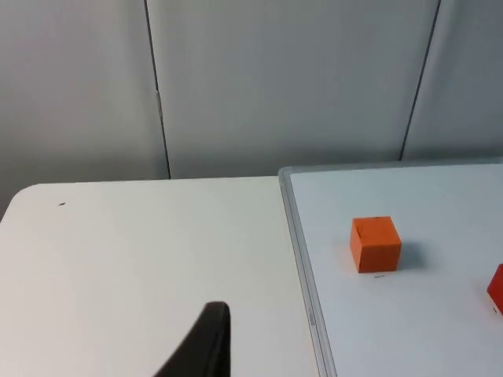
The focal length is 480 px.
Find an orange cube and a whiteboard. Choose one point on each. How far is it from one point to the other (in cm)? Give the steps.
Orange cube: pixel (374, 243), depth ~ 58.9 cm
Whiteboard: pixel (421, 320), depth ~ 56.5 cm
Offset in the image plane ~ 9.9 cm
Depth offset = 58.9 - 56.5 = 2.4 cm
Distance = sqrt(offset in the image plane**2 + depth offset**2) = sqrt(9.9**2 + 2.4**2) = 10.2 cm
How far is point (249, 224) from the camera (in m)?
0.71
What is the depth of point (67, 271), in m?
0.64
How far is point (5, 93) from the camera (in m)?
0.74
